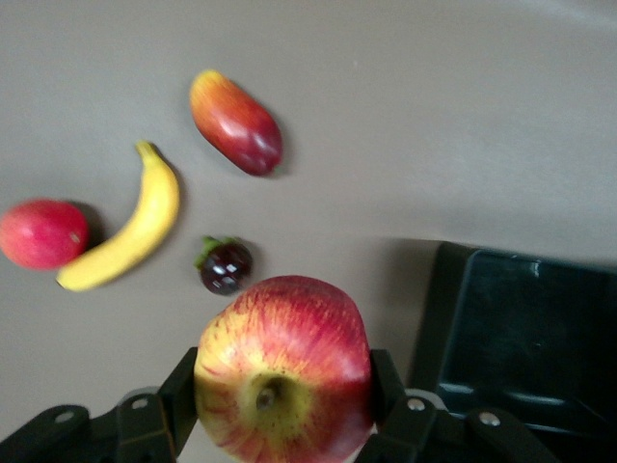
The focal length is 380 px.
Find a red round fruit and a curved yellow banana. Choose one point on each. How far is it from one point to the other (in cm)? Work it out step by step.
Red round fruit: pixel (43, 231), depth: about 37.2 cm
Curved yellow banana: pixel (142, 233), depth: about 40.3 cm
Gap in the image plane: about 8.6 cm
Depth gap = 40.3 - 37.2 = 3.1 cm
Total distance = sqrt(gap in the image plane^2 + depth gap^2) = sqrt(8.6^2 + 3.1^2) = 9.1 cm
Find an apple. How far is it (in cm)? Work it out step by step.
Pixel: (283, 362)
Edge pixels: (195, 369), (370, 369)
Apparent size = 370 - 195 = 175 px
Physical size: about 6.2 cm
Distance from the camera = focal length * physical size / apparent size = 380 * 6.2 / 175 = 13.5 cm
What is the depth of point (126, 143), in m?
0.42
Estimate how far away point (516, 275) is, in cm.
45.2
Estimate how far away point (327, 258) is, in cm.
44.7
